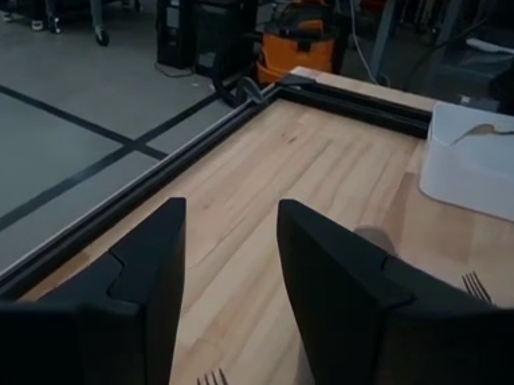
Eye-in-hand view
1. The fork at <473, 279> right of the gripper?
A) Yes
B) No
A
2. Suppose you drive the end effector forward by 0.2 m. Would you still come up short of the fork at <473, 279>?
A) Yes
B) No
A
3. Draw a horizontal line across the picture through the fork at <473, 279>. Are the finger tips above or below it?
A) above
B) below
A
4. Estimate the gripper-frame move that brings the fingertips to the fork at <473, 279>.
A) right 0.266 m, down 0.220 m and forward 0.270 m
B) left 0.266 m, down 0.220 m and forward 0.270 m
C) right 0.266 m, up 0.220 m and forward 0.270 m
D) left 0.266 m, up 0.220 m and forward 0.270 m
A
